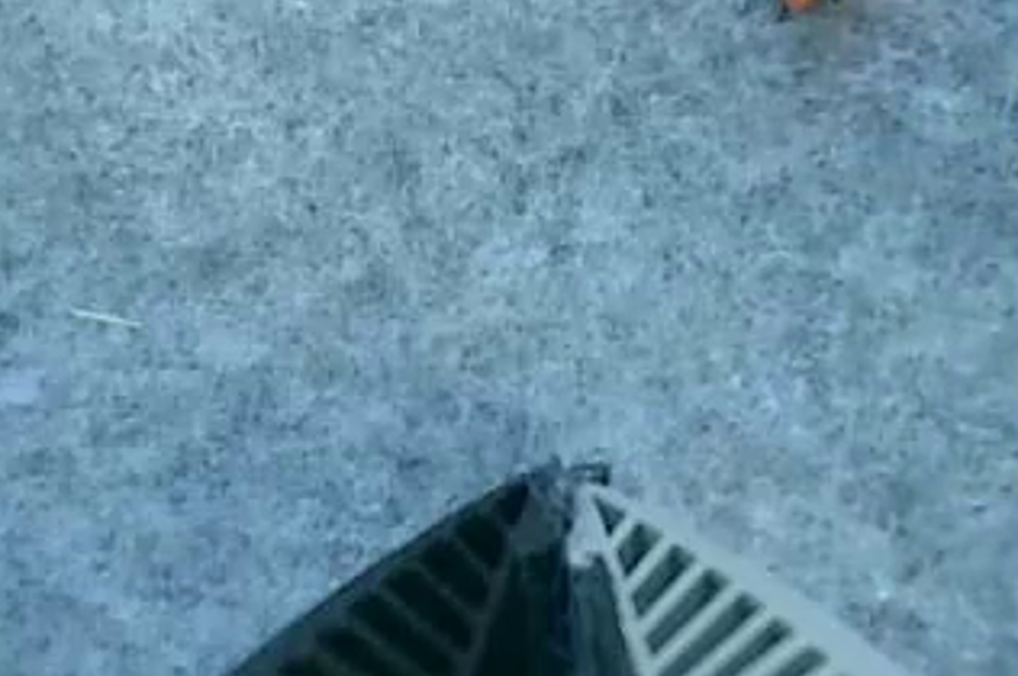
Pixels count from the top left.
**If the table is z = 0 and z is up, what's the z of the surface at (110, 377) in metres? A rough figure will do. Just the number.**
0.00

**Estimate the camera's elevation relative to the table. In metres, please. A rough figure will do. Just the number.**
0.13

